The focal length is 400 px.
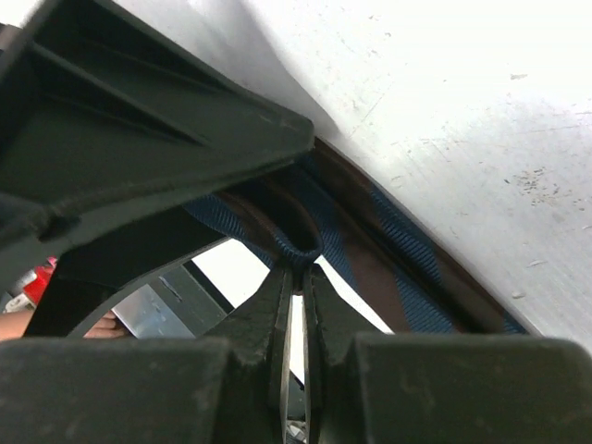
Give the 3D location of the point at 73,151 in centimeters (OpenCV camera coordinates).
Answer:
(-5.9, -1.9, 10.7)

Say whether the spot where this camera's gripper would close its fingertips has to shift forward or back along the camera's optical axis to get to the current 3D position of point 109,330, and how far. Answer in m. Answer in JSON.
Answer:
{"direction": "forward", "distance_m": 0.715}

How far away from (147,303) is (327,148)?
44.8 centimetres

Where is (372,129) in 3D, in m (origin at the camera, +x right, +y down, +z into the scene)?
(0.025, -0.030, 0.129)

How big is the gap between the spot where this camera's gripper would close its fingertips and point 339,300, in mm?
47

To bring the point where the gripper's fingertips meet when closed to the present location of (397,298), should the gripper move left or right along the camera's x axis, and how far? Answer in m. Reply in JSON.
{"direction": "right", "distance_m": 0.038}

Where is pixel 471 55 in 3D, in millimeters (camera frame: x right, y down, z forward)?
(43, -41, 97)

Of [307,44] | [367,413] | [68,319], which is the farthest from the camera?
[68,319]

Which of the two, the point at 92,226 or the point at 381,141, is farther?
the point at 381,141

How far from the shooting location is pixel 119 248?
6.36 inches

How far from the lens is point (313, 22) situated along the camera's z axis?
121mm

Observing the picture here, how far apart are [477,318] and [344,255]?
53 mm

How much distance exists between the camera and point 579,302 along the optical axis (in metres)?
0.115

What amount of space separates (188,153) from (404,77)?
0.065 m

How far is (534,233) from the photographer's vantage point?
112 mm

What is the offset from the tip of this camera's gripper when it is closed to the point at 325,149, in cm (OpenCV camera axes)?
(1.0, -4.4, -0.4)

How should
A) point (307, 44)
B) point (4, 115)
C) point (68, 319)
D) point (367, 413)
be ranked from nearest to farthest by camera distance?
point (367, 413), point (4, 115), point (307, 44), point (68, 319)

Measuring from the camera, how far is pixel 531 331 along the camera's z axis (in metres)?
0.133

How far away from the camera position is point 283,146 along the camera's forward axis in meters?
0.126

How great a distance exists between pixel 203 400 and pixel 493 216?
10.7cm

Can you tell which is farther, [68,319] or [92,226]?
[68,319]

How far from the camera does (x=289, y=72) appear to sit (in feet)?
0.456

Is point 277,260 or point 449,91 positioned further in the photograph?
point 277,260

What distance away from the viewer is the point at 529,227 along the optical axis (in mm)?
112

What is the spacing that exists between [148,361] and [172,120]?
9.4cm

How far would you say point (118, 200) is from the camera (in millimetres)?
100

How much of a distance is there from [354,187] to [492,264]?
0.172ft
